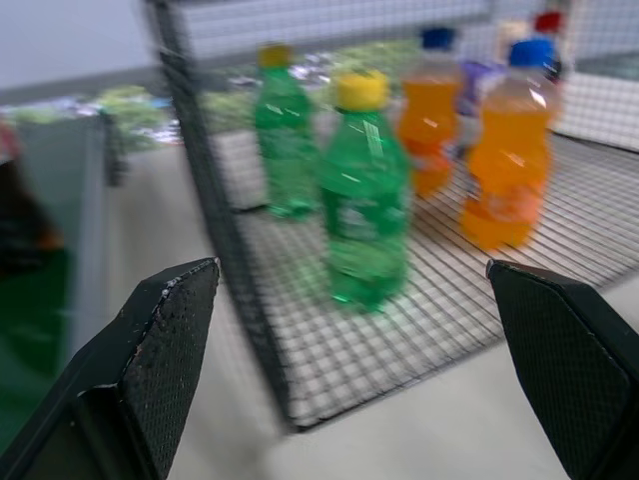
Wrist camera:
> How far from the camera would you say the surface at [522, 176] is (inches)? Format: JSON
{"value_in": 11.4}
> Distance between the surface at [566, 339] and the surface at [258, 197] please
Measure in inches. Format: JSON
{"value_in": 15.5}
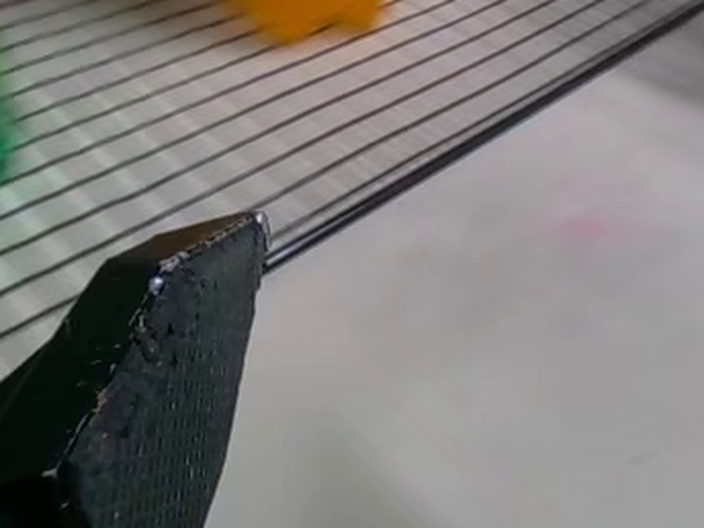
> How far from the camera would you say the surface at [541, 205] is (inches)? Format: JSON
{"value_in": 8.4}
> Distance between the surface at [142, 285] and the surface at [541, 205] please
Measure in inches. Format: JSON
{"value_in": 6.1}
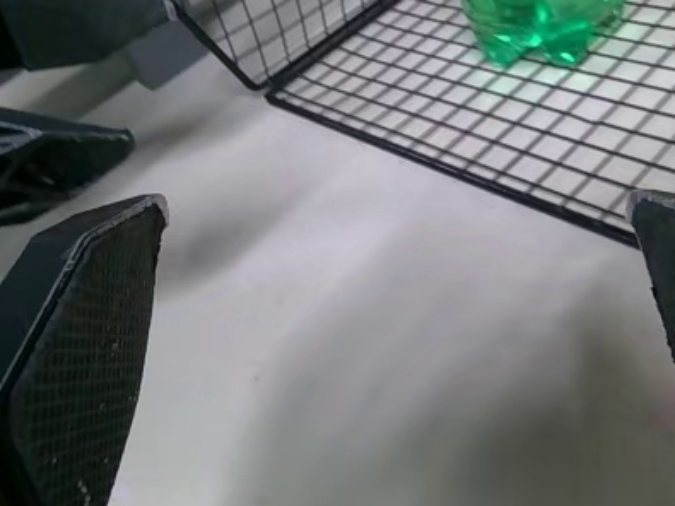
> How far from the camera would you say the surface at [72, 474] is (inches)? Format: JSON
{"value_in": 2.8}
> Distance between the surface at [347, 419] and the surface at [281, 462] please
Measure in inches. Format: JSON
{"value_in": 0.8}
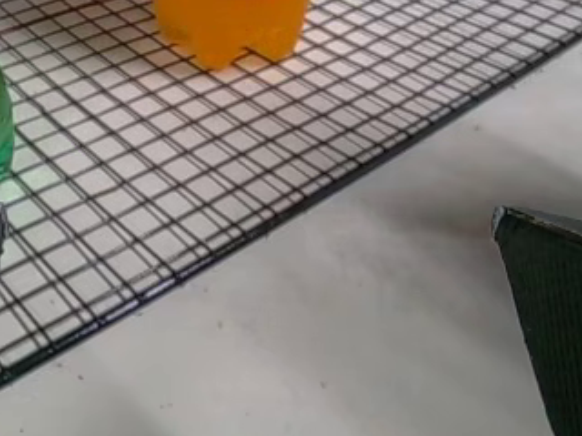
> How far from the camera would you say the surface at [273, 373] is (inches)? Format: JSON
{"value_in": 6.9}
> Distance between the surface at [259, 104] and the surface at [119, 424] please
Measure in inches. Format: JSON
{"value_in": 5.4}
